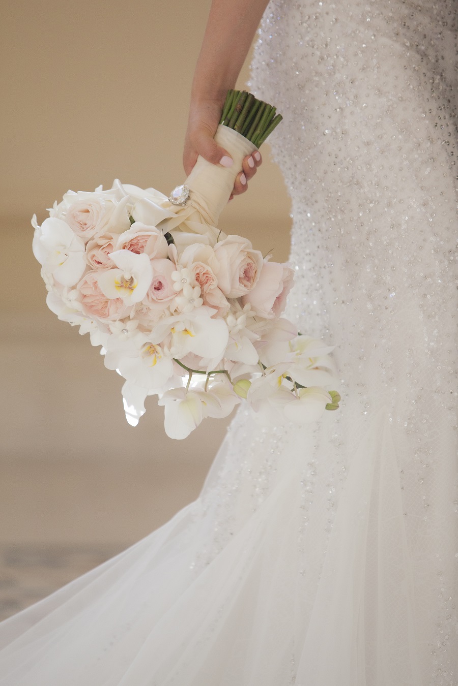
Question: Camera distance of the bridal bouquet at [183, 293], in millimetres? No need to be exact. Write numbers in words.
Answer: nine hundred ninety-eight millimetres

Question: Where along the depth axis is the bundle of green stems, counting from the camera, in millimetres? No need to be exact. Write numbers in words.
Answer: one thousand one hundred sixty-five millimetres

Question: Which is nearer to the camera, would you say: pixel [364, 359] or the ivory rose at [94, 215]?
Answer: the ivory rose at [94, 215]

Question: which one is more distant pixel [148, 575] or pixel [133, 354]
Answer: pixel [148, 575]

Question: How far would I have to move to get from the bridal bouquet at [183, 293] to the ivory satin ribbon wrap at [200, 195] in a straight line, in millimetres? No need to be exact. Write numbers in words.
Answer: one hundred sixty-eight millimetres

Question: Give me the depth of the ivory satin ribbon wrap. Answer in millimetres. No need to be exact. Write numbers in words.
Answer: one thousand one hundred nineteen millimetres

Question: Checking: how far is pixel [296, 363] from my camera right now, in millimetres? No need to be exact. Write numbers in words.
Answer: one thousand one hundred eighty-one millimetres

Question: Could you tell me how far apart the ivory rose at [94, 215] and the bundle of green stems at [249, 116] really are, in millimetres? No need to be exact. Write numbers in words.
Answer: two hundred fifty-three millimetres

